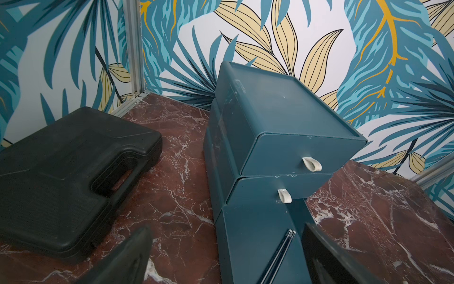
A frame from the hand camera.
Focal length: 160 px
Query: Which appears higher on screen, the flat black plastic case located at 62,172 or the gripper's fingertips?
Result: The flat black plastic case located at 62,172.
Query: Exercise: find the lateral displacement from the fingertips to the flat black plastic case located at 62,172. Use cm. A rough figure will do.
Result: 25cm to the left.
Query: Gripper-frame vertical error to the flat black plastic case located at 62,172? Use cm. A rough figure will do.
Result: 6cm down.
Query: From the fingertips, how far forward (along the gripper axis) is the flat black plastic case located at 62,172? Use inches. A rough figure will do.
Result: Roughly 5in.
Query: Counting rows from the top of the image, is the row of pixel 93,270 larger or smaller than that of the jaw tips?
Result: Larger.
